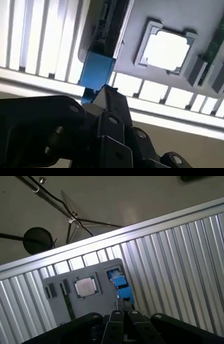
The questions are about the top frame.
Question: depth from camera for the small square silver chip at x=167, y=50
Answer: 32.7 cm

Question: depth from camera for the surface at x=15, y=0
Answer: 32.0 cm

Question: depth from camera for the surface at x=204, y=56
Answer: 33.9 cm

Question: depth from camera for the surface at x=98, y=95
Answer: 15.9 cm

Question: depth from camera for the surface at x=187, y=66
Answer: 34.4 cm

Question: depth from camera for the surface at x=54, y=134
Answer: 10.3 cm

